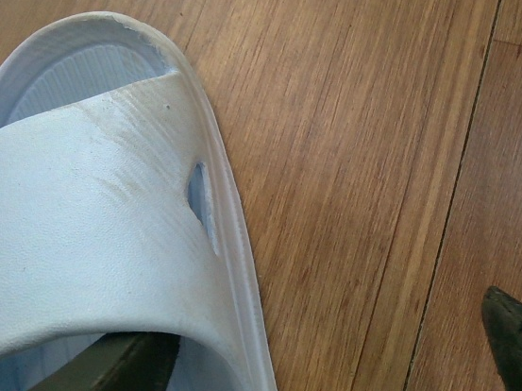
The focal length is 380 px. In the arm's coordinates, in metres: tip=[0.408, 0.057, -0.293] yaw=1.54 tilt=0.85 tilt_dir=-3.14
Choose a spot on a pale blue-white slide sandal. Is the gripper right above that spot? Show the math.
Pale blue-white slide sandal: pixel (105, 198)
Going straight down, the gripper lands at: (327, 307)
Error right in the image: about -0.052 m
Error up in the image: about 0.018 m
Image right, in the arm's axes = (cos(yaw), sin(yaw)) = (cos(1.54), sin(1.54)) = (0.031, 1.000)
Image up, in the arm's axes = (-sin(yaw), cos(yaw)) = (-1.000, 0.031)
Move = error right * image right + error up * image up = -0.052 * (0.031, 1.000) + 0.018 * (-1.000, 0.031) = (-0.020, -0.051) m
New position = tip + move = (0.408, 0.057) + (-0.020, -0.051) = (0.388, 0.006) m
Distance to move = sqrt((-0.020)^2 + (-0.051)^2) = 0.055 m
Lined up (within 0.02 m)? 0.055 >= 0.02, so no
